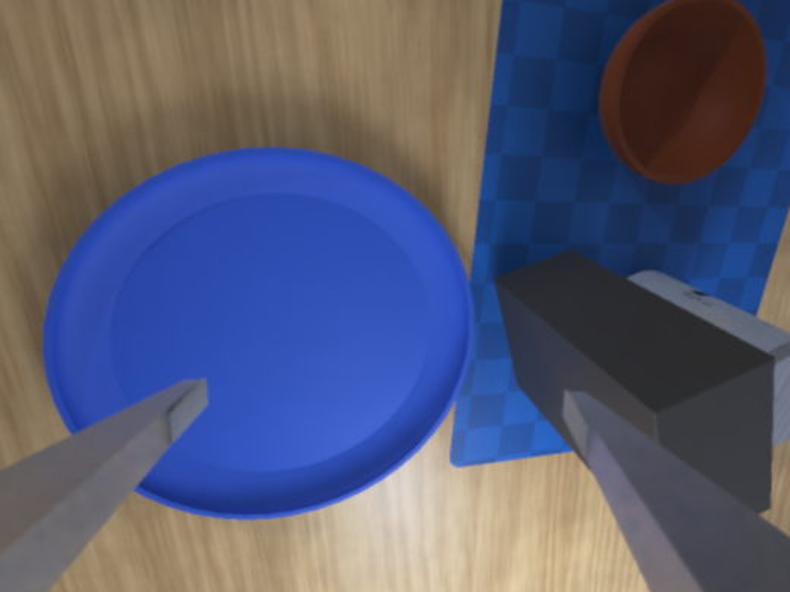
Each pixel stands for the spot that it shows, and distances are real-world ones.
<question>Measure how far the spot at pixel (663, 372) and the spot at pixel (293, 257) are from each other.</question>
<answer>7.8 in</answer>
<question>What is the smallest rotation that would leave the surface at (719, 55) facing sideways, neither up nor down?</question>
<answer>36 degrees</answer>
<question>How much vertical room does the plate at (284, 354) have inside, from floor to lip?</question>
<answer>0.5 in</answer>
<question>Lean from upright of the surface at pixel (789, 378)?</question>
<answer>90 degrees</answer>
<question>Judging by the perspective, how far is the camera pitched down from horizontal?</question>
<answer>64 degrees</answer>
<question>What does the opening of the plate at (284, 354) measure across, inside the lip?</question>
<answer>8.9 in</answer>
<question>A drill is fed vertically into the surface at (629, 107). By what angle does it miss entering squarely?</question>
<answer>0 degrees</answer>
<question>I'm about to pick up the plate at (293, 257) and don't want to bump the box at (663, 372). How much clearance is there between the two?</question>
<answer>0.9 in</answer>
